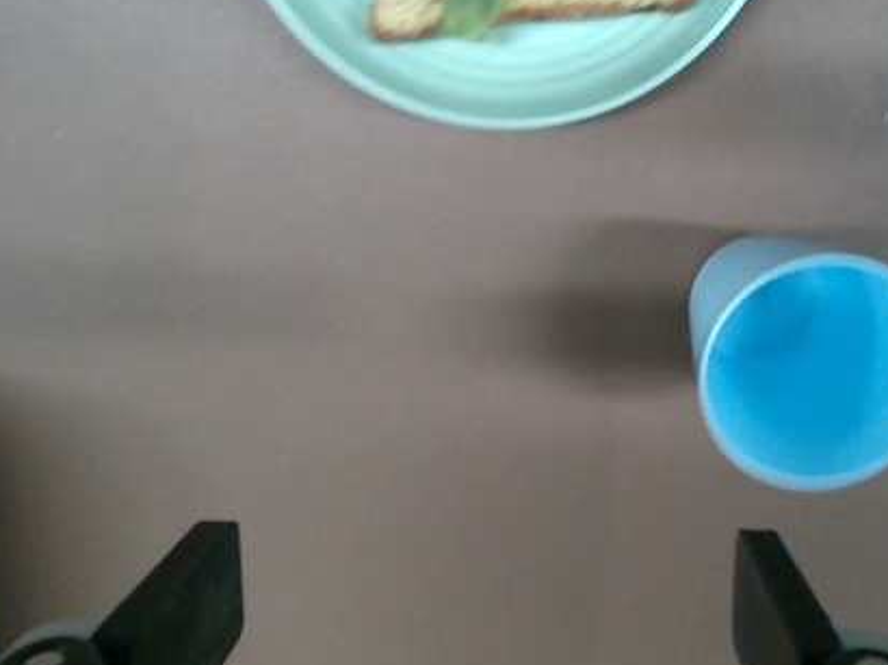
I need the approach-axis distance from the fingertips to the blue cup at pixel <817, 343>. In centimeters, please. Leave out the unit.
16.8
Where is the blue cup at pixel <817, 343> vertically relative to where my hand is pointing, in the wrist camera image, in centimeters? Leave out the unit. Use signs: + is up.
+1.3
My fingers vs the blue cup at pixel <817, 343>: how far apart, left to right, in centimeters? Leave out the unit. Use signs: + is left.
-11.9
